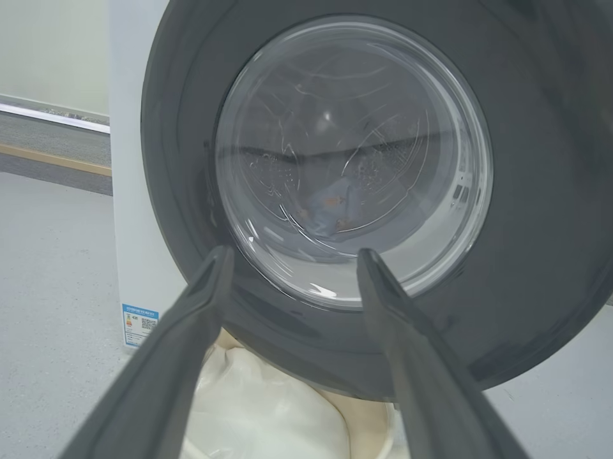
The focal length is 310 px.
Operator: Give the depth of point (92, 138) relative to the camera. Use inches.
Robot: I'd estimate 49.6 inches.
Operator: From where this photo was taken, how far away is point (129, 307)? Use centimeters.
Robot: About 56.2 centimeters.
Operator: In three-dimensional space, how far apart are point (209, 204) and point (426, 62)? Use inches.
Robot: My estimate is 12.5 inches.
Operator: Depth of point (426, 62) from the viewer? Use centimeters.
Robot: 34.9 centimeters or so.
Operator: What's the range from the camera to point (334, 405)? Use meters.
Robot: 0.547 meters, roughly.
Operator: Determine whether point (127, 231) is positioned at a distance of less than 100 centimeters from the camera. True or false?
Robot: True.
